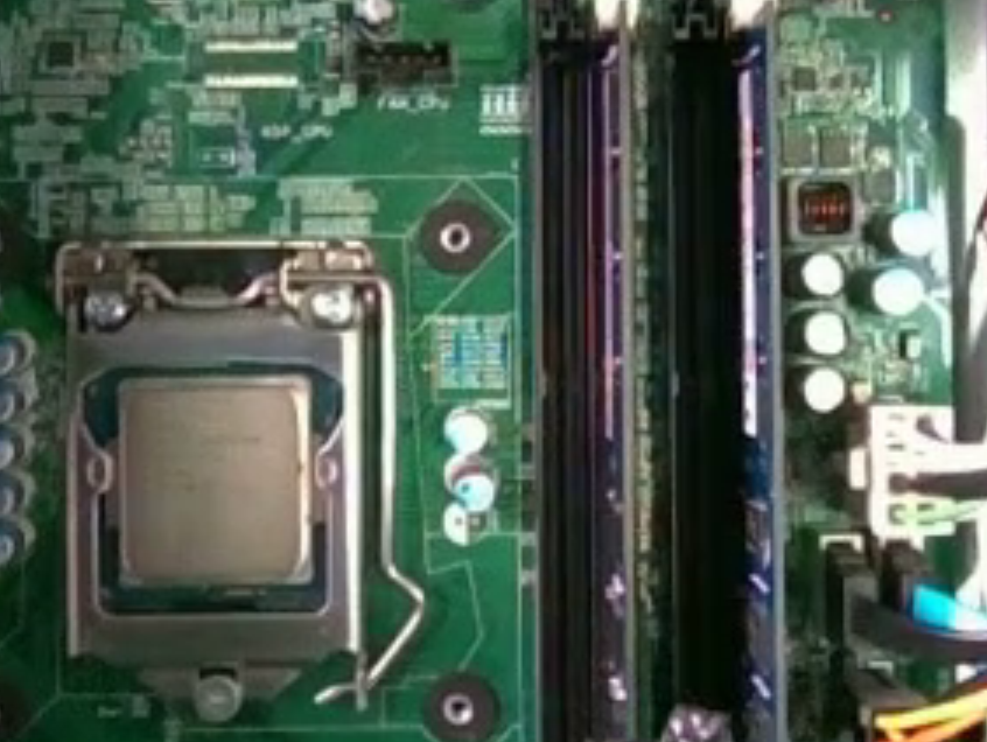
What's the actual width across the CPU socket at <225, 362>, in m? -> Looks like 0.049 meters.
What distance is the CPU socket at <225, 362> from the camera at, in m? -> Approximately 0.217 meters.
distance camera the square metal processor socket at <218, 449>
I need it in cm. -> I'd say 21.5 centimeters.
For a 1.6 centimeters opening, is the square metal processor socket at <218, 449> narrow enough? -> no
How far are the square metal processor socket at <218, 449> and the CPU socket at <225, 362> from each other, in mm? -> Straight line: 14 millimeters.
